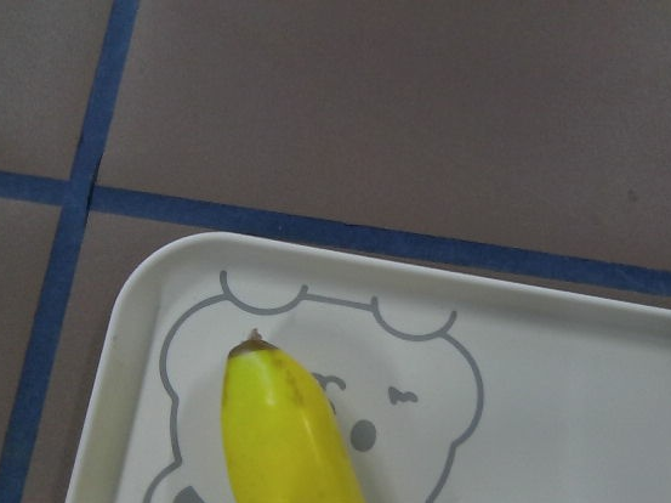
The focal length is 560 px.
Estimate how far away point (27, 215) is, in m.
0.203
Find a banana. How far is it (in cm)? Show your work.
Location: (293, 479)
Endpoints: (232, 487), (344, 448)
Size in the image = sqrt((344 - 232)**2 + (487 - 448)**2) = 119 px
Actual size ~ 3.5 cm
Depth = focal length * actual size / size in the image = 560 * 3.5 / 119 = 16.5 cm
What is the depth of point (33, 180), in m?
0.205
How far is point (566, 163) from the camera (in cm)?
21.8
